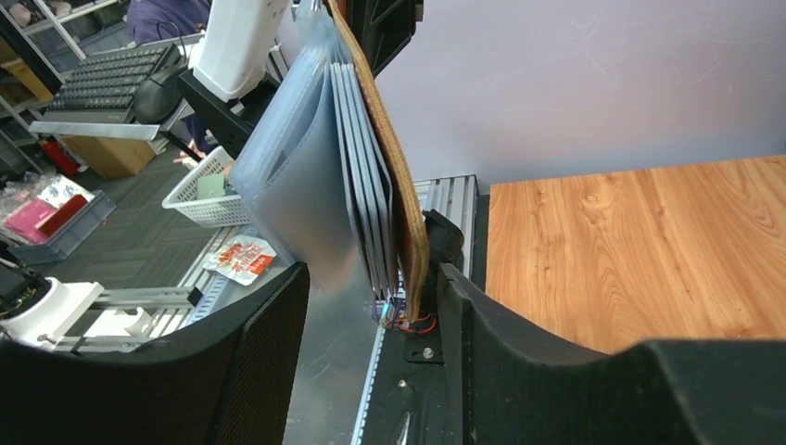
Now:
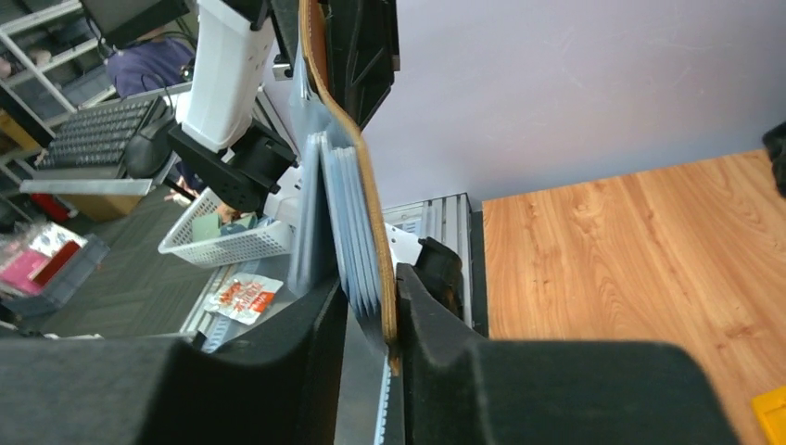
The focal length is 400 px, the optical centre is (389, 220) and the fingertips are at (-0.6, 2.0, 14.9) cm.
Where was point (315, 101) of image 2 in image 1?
[323, 13]
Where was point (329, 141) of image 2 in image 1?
[329, 55]
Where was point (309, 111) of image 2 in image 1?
[315, 23]
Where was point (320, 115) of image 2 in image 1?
[325, 28]
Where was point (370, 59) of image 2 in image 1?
[392, 2]
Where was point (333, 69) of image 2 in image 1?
[352, 4]
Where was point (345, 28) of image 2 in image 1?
out of view
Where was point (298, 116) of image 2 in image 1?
[304, 28]
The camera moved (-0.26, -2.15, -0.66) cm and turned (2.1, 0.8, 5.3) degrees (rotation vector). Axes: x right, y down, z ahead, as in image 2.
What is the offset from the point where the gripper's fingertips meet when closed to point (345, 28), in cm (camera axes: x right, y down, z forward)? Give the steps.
In image 1: out of view, so can't triangulate
Estimated depth ≈ 18.9 cm
Right of the camera = (x - centre x) × depth / focal length = (345 - 389) × 18.9 / 400 = -2.1 cm
Down from the camera = (y - centre y) × depth / focal length = (28 - 220) × 18.9 / 400 = -9.1 cm
From the fingertips = (right, down, depth) - fingertips = (-2.1, -9.1, 18.9) - (-0.6, 2.0, 14.9) = (-1.5, -11.1, 4.0) cm
Would closing now pinch that exact spot? no
